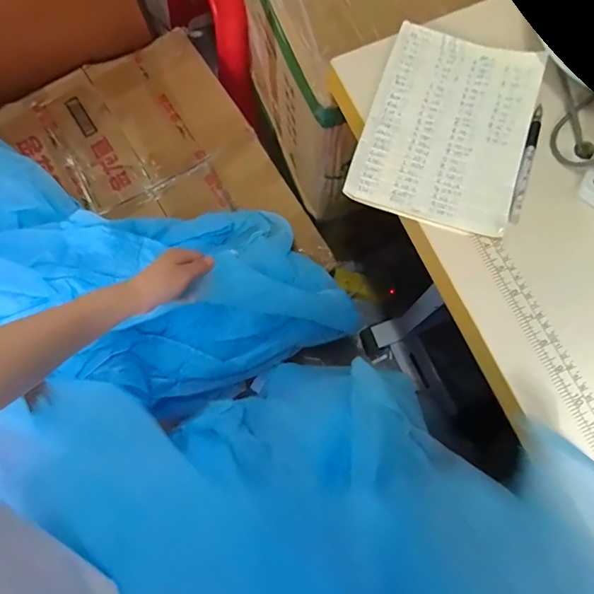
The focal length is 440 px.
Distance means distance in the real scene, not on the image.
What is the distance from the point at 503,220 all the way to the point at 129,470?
0.439 meters

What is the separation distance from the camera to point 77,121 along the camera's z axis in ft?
3.042

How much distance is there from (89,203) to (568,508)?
2.932 feet

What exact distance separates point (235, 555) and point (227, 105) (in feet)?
2.732

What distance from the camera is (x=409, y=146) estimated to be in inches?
17.17

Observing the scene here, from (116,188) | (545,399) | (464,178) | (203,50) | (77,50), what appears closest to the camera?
(545,399)

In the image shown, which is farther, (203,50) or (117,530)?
(203,50)

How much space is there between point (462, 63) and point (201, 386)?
611 millimetres

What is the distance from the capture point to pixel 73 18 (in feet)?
2.998

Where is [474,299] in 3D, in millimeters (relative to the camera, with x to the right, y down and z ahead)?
(183, 3, 448)

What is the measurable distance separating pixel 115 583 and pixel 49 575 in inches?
3.80

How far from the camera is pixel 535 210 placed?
17.30 inches

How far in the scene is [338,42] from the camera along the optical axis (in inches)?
22.10

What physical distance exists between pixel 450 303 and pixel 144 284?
350 mm

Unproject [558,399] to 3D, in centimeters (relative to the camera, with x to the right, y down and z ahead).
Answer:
(22.7, 8.9, 37.8)

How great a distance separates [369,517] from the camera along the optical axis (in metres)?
0.421

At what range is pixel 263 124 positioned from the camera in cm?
102.1

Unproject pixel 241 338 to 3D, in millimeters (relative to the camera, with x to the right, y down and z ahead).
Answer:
(-97, 72, 762)

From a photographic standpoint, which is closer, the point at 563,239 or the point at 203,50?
the point at 563,239

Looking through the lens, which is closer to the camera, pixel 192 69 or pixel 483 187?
pixel 483 187

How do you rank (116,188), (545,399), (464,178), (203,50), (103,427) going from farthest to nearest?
(203,50), (116,188), (103,427), (464,178), (545,399)

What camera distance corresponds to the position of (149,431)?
0.463 metres

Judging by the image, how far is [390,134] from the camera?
43.7 cm
